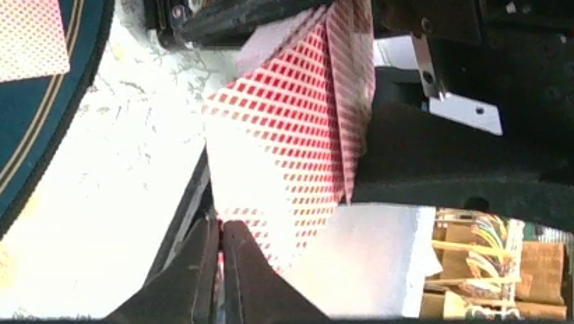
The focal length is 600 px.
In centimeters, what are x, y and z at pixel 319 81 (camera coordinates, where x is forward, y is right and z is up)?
(17.5, 0.9, 2.3)

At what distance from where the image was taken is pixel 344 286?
718mm

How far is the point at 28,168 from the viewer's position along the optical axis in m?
0.32

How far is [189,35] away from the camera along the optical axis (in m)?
0.19

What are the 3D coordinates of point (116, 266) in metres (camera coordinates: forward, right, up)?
(0.387, -0.113, -0.068)

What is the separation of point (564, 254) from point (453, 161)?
4147mm

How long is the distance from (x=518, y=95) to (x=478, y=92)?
0.062ft

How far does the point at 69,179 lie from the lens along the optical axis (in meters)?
0.35

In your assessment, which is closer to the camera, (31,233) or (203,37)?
(203,37)

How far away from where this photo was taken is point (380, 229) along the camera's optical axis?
838 millimetres

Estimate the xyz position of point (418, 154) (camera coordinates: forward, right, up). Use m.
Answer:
(0.214, 0.045, 0.003)

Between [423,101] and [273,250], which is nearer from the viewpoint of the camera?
[273,250]

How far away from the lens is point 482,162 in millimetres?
200

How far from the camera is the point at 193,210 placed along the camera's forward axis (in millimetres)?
465

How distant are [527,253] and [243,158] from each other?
4131 millimetres

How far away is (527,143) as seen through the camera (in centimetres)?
20.3

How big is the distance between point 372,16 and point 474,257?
3.54 m

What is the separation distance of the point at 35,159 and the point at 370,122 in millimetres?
193

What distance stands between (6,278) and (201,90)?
0.728ft

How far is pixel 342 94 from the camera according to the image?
7.58 inches

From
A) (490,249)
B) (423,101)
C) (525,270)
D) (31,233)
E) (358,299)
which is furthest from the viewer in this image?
(525,270)

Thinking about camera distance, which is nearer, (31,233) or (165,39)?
(31,233)

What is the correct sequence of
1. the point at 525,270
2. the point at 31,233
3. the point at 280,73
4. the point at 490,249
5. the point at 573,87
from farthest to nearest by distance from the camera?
the point at 525,270, the point at 490,249, the point at 31,233, the point at 573,87, the point at 280,73
